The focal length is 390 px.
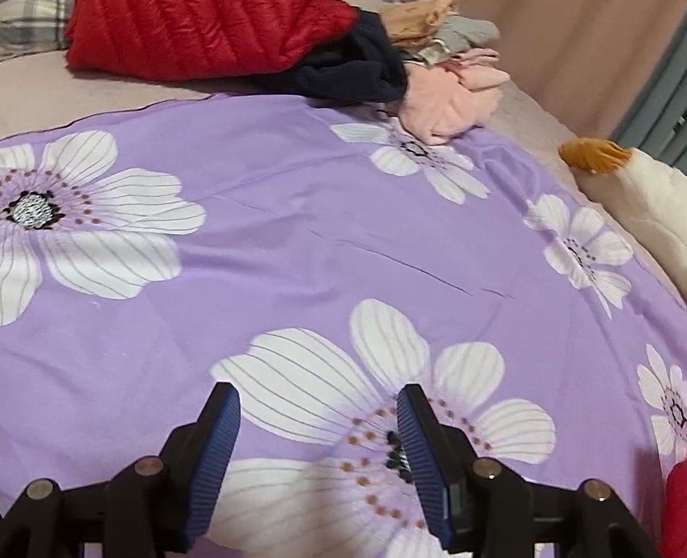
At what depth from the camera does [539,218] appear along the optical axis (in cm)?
48.4

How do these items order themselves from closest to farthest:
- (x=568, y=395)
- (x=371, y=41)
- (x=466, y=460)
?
1. (x=466, y=460)
2. (x=568, y=395)
3. (x=371, y=41)

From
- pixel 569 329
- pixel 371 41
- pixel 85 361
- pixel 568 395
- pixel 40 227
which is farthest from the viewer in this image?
pixel 371 41

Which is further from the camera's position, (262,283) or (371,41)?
(371,41)

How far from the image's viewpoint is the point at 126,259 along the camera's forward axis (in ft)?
0.678

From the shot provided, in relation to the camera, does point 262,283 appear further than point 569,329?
No

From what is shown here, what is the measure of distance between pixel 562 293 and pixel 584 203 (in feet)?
0.746

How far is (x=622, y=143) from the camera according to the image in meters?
0.954

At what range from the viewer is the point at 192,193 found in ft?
0.913

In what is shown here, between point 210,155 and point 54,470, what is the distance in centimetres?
28.1

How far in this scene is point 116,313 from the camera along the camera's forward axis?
0.185m

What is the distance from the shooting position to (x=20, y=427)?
0.121 metres

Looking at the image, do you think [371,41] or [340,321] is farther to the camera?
[371,41]

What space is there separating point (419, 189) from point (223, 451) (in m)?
0.387

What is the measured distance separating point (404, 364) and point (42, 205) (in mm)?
274

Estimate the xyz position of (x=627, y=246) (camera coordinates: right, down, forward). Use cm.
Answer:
(44.8, -5.6, 48.4)

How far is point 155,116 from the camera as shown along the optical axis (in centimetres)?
31.6

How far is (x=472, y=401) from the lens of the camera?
24.4 cm

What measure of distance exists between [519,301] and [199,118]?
1.208 ft

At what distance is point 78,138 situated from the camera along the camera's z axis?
0.846ft

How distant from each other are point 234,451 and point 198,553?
0.054 meters

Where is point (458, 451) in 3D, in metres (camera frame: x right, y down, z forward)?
(0.027, 0.039, 0.079)

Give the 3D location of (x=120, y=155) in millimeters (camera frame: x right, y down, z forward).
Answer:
(-183, -105, 269)
